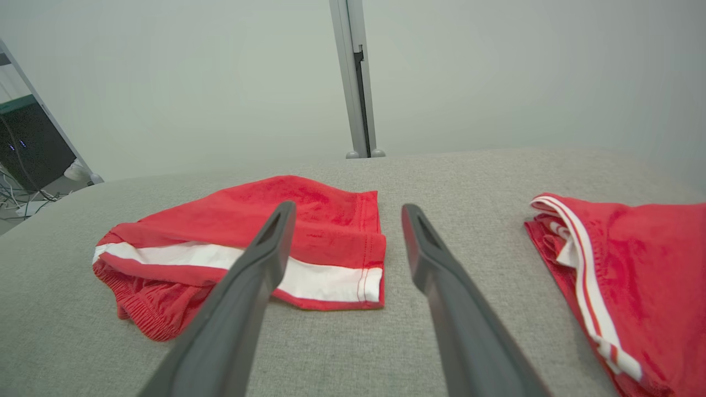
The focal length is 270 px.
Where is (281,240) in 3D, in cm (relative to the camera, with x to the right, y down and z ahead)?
(-2.2, 1.5, 8.7)

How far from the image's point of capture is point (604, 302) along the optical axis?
173mm

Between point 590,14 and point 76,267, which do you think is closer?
point 76,267

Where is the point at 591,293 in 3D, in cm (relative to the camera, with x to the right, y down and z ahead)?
(16.7, 6.9, 18.0)

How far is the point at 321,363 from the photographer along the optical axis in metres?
0.184

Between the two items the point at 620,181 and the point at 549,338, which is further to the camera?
the point at 620,181

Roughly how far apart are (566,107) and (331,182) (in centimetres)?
59.0

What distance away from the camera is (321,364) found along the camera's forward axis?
0.184 m

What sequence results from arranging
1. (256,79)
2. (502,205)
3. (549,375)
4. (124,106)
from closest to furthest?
(549,375)
(502,205)
(256,79)
(124,106)

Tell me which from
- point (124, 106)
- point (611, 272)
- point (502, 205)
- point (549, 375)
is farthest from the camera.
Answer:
point (124, 106)

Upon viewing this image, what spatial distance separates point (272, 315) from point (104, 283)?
20.9 cm

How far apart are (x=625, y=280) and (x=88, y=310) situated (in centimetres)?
46.2

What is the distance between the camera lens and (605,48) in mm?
526

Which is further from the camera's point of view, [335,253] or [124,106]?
[124,106]

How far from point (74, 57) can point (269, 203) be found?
2.978 feet

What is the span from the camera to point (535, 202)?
233 millimetres

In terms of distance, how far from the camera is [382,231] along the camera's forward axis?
0.278 m

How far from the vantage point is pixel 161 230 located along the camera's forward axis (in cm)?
25.0

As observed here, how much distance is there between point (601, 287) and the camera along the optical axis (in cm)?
18.2

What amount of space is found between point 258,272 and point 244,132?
0.770 meters

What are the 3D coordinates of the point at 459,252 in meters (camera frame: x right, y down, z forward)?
(0.098, 0.052, 0.244)

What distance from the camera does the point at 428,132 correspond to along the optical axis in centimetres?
69.1
